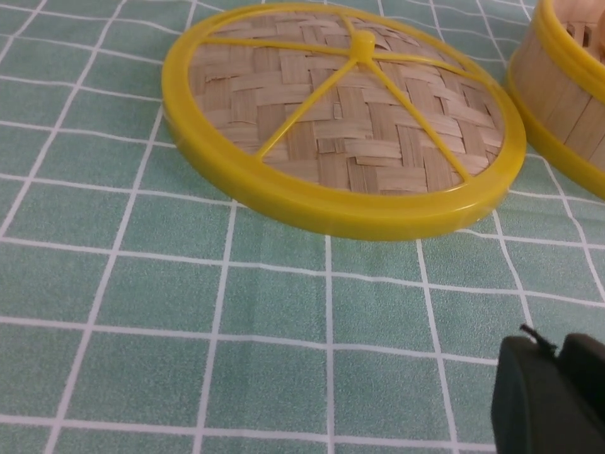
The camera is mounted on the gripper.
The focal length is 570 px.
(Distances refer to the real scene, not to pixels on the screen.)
how far is it the point at [313, 181] to the point at [442, 86]
About 12.3 centimeters.
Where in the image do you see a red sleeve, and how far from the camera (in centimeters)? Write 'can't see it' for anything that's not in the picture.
can't see it
